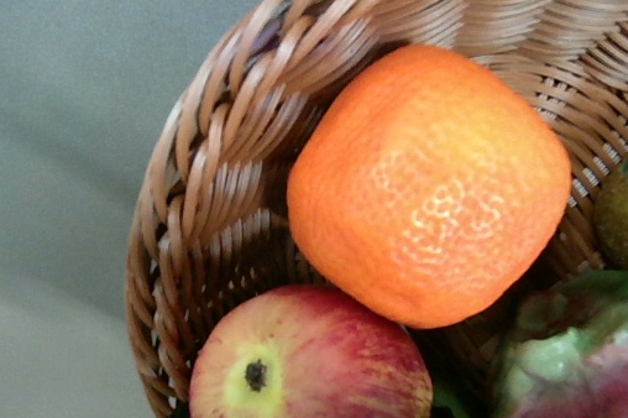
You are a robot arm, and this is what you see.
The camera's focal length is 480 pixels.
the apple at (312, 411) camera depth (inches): 4.6
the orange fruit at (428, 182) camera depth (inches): 4.3
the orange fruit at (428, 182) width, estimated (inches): 2.6
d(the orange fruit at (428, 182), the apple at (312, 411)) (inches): 2.4
